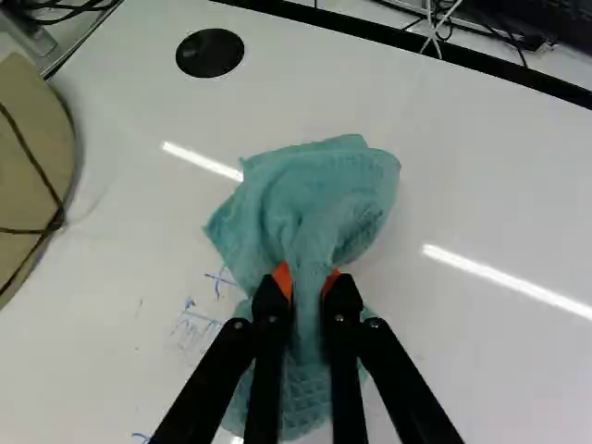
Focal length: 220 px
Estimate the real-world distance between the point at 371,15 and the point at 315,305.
about 39.1 centimeters
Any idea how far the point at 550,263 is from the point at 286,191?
about 26.7 centimeters
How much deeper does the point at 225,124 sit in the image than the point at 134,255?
about 4.3 centimeters
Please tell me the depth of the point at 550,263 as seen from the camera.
about 20.9 centimeters
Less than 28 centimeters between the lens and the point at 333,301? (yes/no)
yes
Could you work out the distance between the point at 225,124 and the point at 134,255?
about 17.1 centimeters
